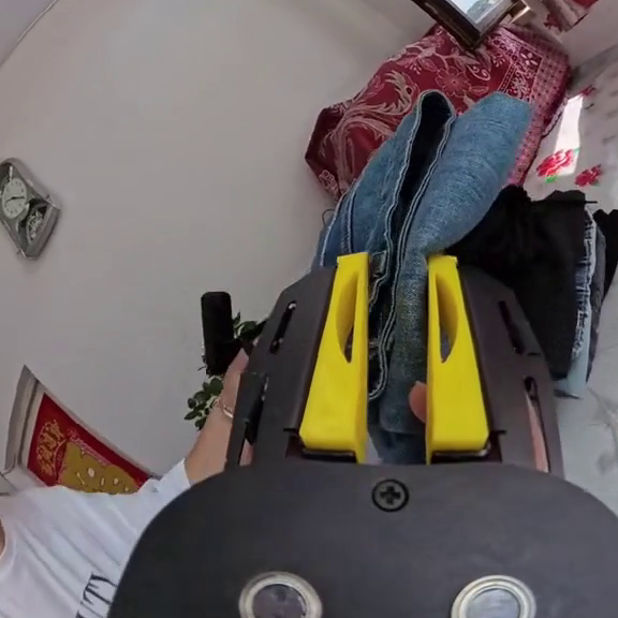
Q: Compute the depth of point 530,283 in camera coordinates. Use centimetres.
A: approx. 31.1 centimetres
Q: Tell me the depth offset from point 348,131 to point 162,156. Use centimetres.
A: approx. 21.4 centimetres
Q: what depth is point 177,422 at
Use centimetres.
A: approx. 140.9 centimetres
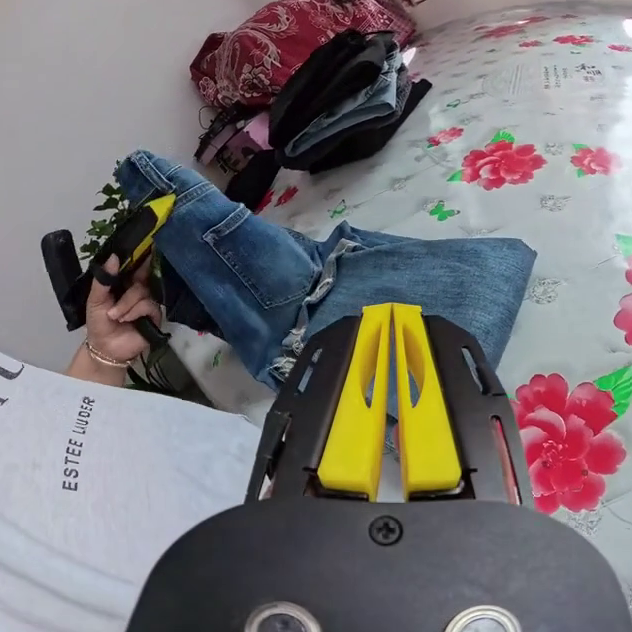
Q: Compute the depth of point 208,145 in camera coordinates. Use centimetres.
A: approx. 112.8 centimetres
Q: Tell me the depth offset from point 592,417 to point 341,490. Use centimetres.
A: approx. -10.9 centimetres
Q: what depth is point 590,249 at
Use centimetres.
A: approx. 22.6 centimetres
